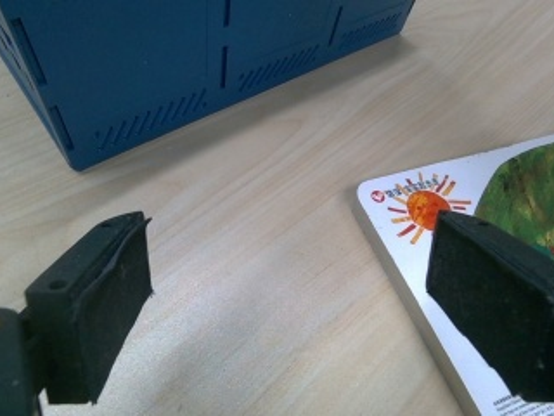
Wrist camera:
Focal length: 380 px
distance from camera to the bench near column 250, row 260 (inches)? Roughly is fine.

around 7in

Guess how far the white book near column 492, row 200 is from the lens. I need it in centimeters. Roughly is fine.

around 19cm

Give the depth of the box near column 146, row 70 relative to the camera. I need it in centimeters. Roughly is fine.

around 16cm

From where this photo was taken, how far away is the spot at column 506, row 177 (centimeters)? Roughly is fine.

around 20cm

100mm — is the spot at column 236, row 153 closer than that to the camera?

no

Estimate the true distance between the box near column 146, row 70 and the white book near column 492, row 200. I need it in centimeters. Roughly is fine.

around 18cm

